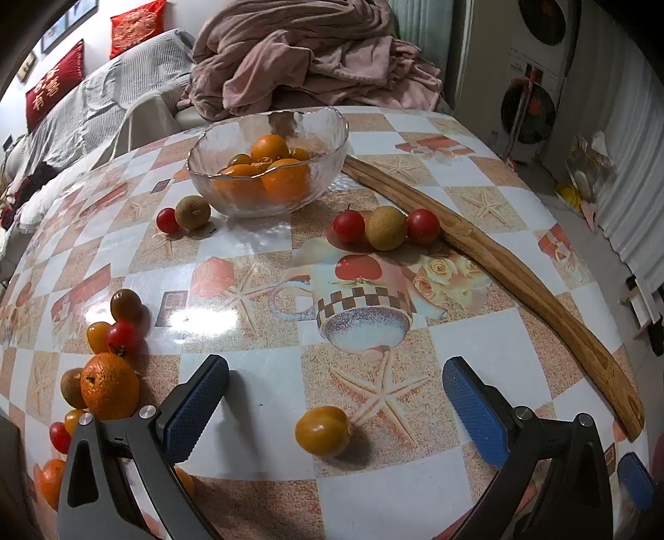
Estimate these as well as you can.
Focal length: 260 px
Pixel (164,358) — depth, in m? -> 0.113 metres.
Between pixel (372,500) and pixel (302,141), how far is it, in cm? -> 26.4 centimetres.
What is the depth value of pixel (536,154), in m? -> 1.394 metres.
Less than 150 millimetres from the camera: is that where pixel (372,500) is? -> Yep.
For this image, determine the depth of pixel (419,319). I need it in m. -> 0.128 metres.
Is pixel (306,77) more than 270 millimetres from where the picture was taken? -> Yep.
